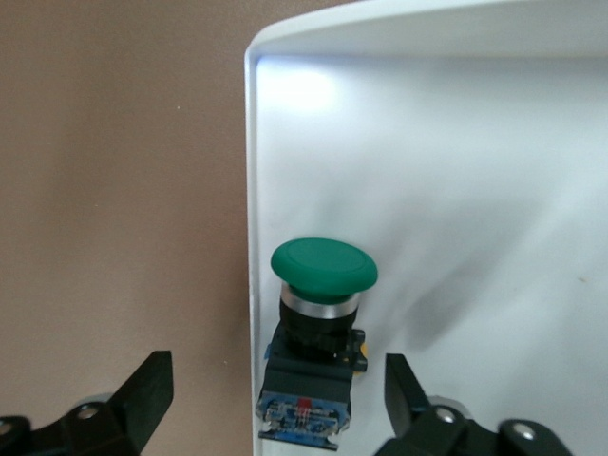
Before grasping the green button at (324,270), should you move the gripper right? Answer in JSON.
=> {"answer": true}
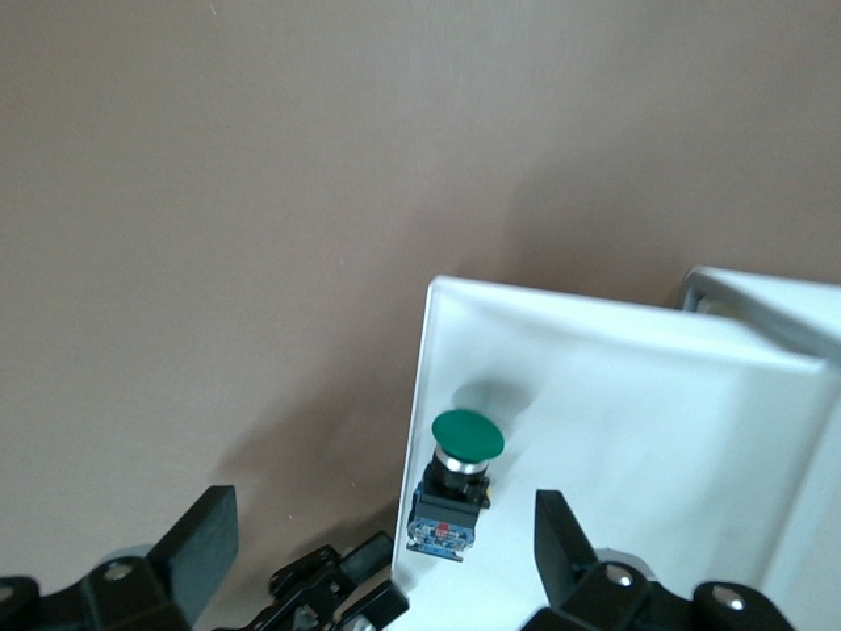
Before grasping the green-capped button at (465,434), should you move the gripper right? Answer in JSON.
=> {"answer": true}
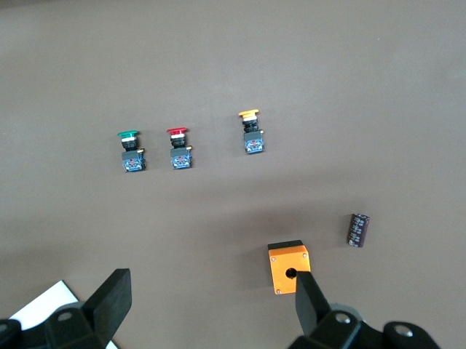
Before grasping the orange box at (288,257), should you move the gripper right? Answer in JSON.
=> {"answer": true}
